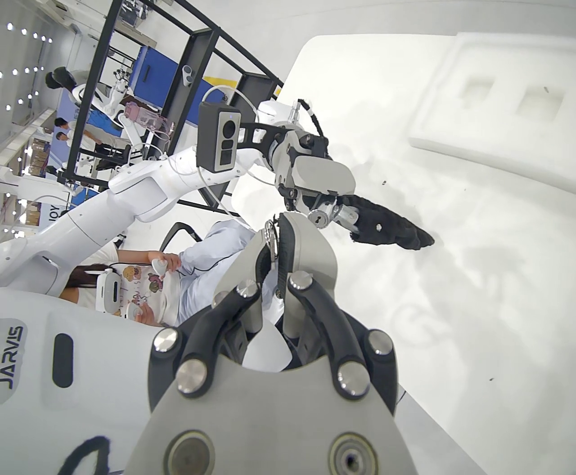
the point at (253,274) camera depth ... 9.6 centimeters
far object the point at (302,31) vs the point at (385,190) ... the point at (302,31)
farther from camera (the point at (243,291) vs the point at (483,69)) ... the point at (483,69)
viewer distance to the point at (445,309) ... 34.2 centimeters
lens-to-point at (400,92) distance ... 43.6 centimeters
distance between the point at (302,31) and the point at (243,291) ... 205.3 centimeters
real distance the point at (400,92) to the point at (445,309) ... 43.5 centimeters
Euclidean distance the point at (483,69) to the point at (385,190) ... 25.3 centimeters
